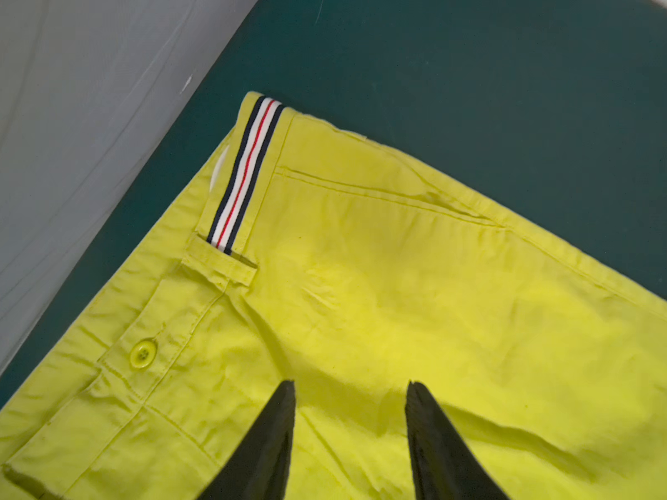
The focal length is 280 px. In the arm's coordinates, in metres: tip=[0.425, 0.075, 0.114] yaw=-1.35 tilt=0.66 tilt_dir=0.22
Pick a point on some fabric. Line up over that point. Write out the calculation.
Fabric: pixel (365, 278)
Where the gripper would land: (351, 351)
Offset right in the picture ~ 0.009 m
Offset up in the picture ~ 0.046 m
Picture right, in the arm's axes = (cos(yaw), sin(yaw)) = (cos(-1.35), sin(-1.35)) = (0.219, -0.976)
Picture up, in the arm's axes = (-sin(yaw), cos(yaw)) = (0.976, 0.219)
Move = offset right * picture right + offset up * picture up = 0.009 * (0.219, -0.976) + 0.046 * (0.976, 0.219) = (0.047, 0.001) m
Goal = tip + move = (0.425, 0.075) + (0.047, 0.001) = (0.472, 0.076) m
Distance to move = sqrt(0.047**2 + 0.001**2) = 0.047 m
Lined up already (within 0.02 m)? 0.047 >= 0.02, so no
